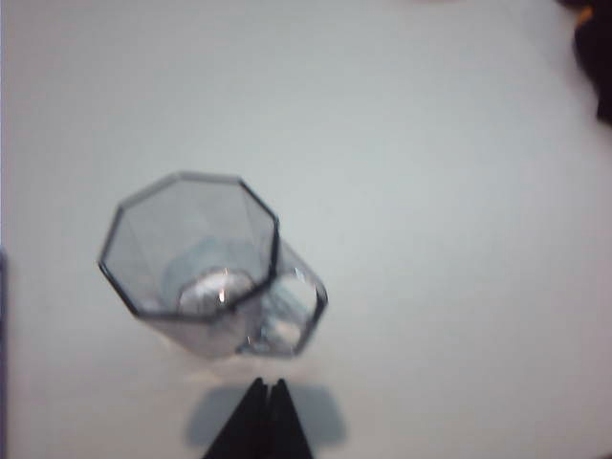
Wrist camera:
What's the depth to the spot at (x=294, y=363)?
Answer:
27.6 cm
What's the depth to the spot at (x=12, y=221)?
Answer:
31.1 cm
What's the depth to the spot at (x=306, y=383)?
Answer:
27.0 cm
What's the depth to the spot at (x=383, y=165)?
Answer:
35.8 cm
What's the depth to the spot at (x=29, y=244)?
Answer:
30.3 cm
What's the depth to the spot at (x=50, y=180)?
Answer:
33.0 cm
